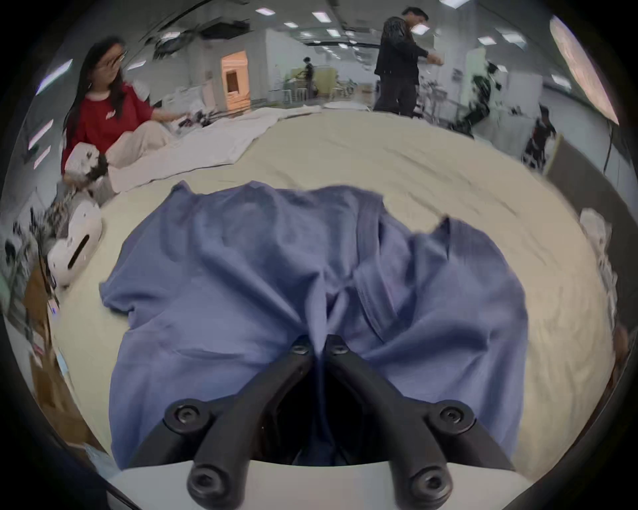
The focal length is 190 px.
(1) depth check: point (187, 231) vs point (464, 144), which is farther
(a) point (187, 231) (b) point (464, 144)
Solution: (b) point (464, 144)
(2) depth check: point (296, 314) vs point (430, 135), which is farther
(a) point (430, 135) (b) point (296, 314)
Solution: (a) point (430, 135)
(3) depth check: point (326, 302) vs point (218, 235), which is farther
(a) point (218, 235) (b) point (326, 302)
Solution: (a) point (218, 235)
